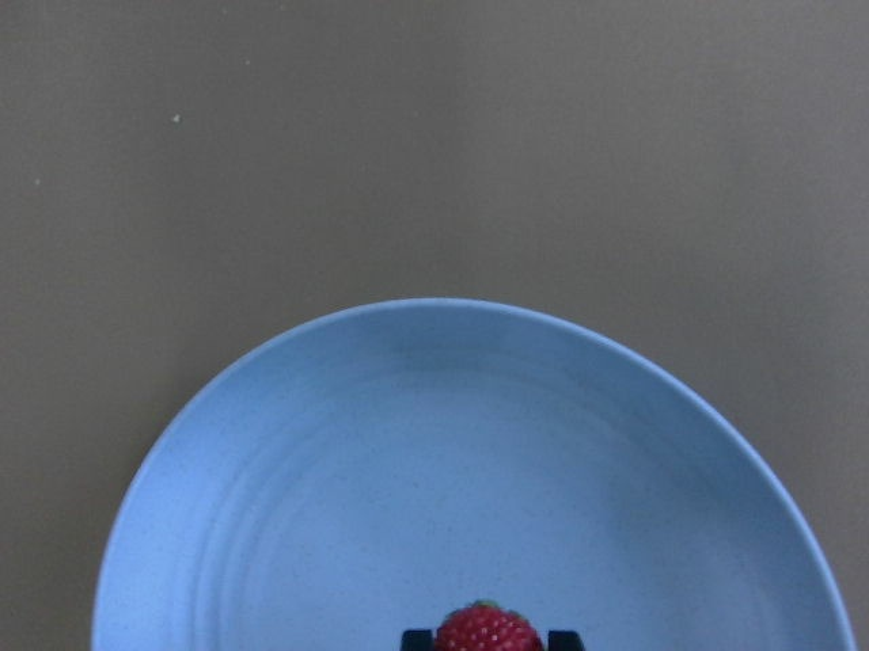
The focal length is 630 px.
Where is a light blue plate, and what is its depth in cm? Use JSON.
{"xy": [405, 460], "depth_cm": 21.0}
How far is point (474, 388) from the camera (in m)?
0.20
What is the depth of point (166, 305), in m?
0.24
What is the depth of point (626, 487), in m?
0.19
